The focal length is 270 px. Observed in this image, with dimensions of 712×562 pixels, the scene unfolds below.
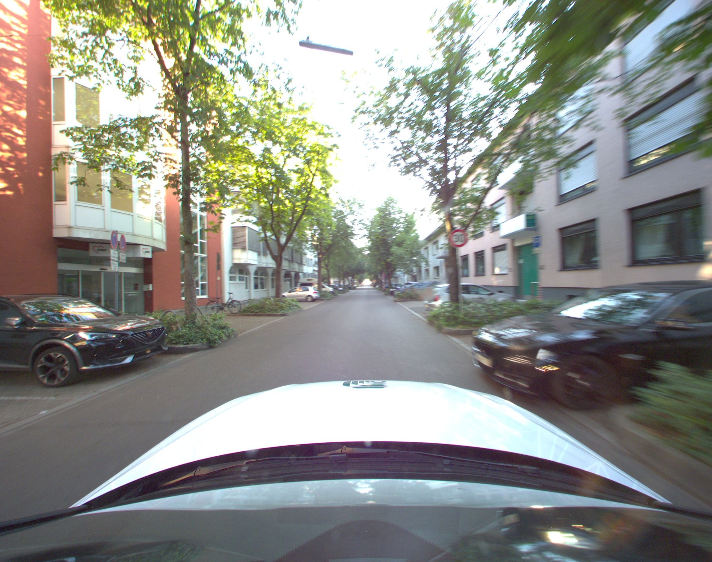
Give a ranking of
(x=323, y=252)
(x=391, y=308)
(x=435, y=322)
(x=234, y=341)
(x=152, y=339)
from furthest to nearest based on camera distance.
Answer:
(x=323, y=252) > (x=391, y=308) > (x=435, y=322) > (x=234, y=341) > (x=152, y=339)

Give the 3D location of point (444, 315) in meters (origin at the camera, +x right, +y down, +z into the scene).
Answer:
(2.72, 1.15, 8.64)

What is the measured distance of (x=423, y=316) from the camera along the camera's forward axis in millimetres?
11825

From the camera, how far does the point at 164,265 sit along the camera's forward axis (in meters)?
14.6

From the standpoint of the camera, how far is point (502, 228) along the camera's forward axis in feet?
53.0

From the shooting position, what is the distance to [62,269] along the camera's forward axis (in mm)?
10087

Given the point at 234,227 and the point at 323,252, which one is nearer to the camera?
the point at 234,227

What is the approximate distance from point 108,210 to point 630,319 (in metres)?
15.2

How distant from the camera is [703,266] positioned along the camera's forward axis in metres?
7.05

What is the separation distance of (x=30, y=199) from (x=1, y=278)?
8.79 feet

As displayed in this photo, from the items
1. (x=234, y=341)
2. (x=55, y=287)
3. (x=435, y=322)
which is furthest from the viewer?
(x=55, y=287)

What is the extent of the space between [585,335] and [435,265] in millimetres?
32797

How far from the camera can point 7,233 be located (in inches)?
324

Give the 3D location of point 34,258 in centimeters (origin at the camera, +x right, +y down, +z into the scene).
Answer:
(-1095, -68, 893)

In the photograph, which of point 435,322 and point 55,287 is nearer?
point 435,322

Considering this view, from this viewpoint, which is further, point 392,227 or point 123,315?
point 392,227

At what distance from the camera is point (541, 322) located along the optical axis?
3880 mm

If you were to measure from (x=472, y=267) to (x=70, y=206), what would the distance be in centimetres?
2377

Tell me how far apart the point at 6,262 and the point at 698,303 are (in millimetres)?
16151

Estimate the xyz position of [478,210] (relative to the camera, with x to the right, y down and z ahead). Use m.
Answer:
(3.78, -2.18, 8.56)

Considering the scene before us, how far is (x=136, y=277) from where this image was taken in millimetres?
13855

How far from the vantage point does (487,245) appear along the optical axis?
19.6 metres

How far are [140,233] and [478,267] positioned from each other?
72.8ft
